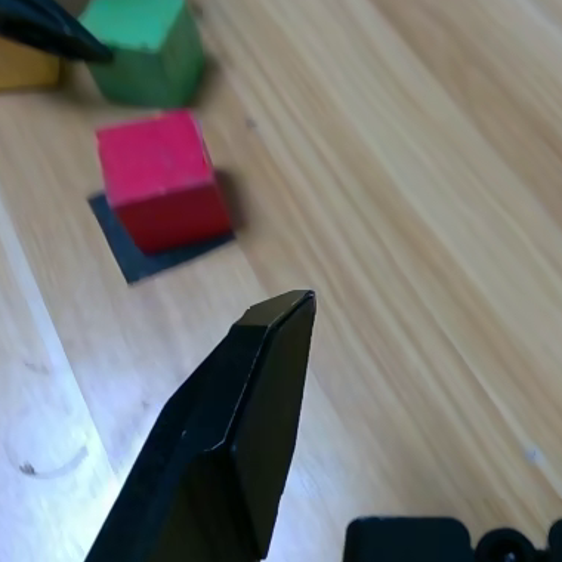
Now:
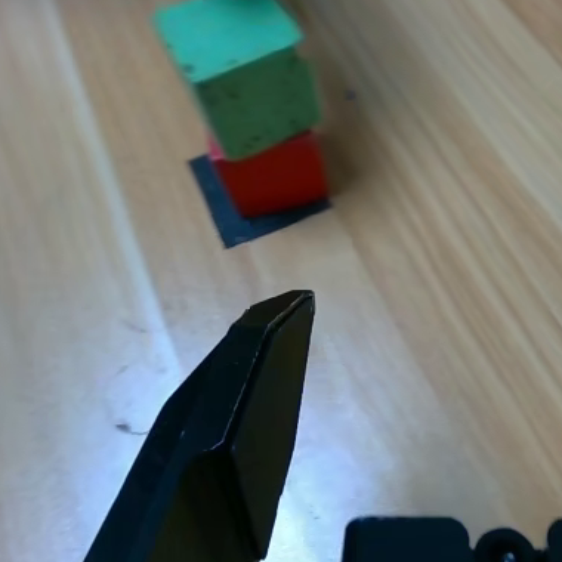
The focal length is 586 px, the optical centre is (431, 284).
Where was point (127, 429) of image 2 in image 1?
[33, 472]
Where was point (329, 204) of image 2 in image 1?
[232, 237]
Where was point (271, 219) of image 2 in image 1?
[175, 253]
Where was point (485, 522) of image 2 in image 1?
hidden
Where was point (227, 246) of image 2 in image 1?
[129, 282]
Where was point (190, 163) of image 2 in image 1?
[87, 199]
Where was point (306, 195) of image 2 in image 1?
[210, 230]
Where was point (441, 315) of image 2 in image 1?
[344, 343]
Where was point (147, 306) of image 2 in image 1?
[48, 346]
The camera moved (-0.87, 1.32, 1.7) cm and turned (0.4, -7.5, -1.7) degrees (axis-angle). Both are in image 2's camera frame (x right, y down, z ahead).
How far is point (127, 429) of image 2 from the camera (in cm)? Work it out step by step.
Same point in image 1: (33, 472)
Lens distortion: small
With the camera's turn undone = (33, 472) rotated by (-0.4, 7.5, 1.7) degrees = (131, 452)
Disparity in y = 452 - 429 = 23 px
Pixels from centre = 452 - 284 = 168 px
Depth = (focal length · move down - pixels from centre · move ahead) / disparity = (586 · 1.32 - 168 · 1.7) / 23 = (773.52 - 285.6) / 23 = 487.92 / 23 = 21.2 cm
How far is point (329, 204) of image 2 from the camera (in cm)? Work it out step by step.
Same point in image 1: (232, 237)
Lens distortion: small
With the camera's turn undone = (232, 237) rotated by (-0.4, 7.5, 1.7) degrees = (316, 238)
Disparity in y = 238 - 204 = 34 px
Pixels from centre = 238 - 284 = -46 px
Depth = (focal length · move down - pixels from centre · move ahead) / disparity = (586 · 1.32 - (-46) · 1.7) / 34 = (773.52 - (-78.2)) / 34 = 851.72 / 34 = 25.1 cm
